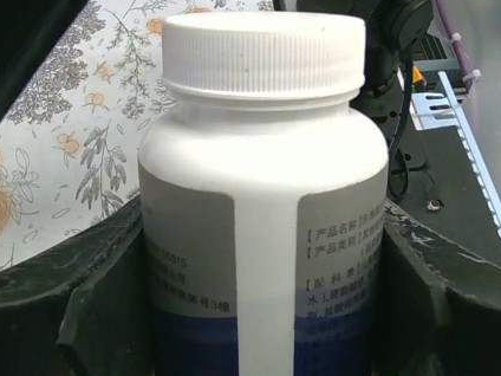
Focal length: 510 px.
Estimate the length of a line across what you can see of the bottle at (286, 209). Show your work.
Actual span ≈ 4.4 cm
Edges: (143, 209), (382, 209)
Apparent span = 382 - 143 = 239 px
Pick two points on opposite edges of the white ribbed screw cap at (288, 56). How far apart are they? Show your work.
Actual span ≈ 3.4 cm
Edges: (163, 56), (364, 56)
Apparent span = 364 - 163 = 201 px
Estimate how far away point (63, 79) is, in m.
0.425
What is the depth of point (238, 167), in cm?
8.1
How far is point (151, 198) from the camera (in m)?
0.092
